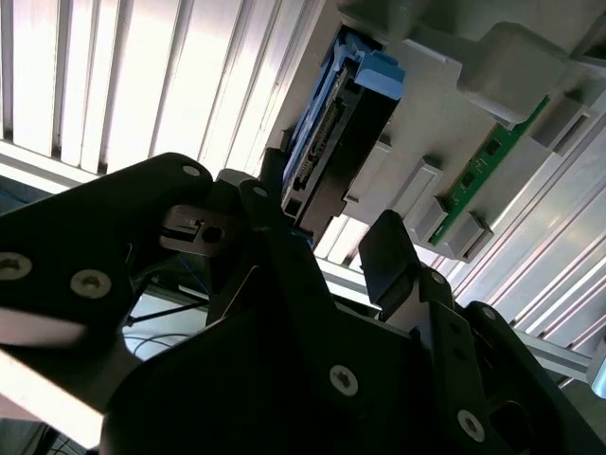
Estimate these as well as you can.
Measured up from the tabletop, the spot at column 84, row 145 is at 0.0 cm.
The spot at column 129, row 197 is 21.8 cm above the tabletop.
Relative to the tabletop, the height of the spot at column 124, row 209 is 22.3 cm.
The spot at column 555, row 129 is 2.2 cm above the tabletop.
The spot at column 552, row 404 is 23.8 cm above the tabletop.
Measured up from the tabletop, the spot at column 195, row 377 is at 25.4 cm.
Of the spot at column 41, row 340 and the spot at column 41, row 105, the spot at column 41, row 340 is higher.
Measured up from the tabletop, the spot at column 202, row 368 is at 25.1 cm.
